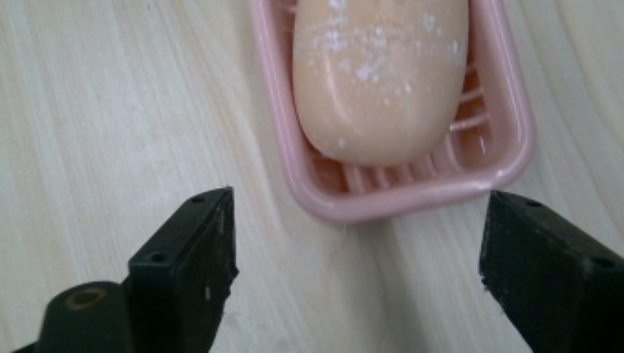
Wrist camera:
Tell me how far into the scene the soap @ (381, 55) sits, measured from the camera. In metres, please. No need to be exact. ~0.12 metres.
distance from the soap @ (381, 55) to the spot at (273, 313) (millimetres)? ~107 millimetres.
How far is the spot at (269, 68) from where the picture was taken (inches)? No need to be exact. ~5 inches.
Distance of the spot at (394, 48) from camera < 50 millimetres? No.
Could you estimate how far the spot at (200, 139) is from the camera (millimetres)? ~171 millimetres.
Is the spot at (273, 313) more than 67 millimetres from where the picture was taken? Yes.
